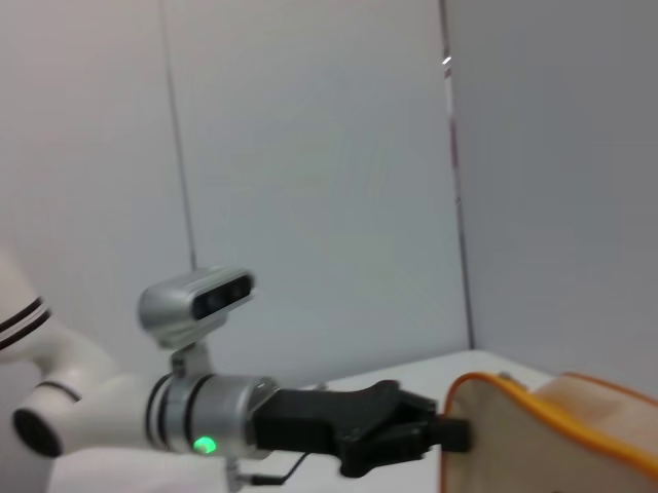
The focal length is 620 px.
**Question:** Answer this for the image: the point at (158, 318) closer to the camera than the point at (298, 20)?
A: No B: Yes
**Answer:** B

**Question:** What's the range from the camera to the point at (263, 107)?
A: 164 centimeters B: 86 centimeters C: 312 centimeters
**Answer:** B

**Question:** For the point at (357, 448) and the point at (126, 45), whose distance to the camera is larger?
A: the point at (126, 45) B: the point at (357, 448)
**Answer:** A

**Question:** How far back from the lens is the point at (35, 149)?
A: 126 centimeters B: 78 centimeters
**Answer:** B

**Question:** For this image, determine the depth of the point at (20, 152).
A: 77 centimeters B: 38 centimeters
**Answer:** A

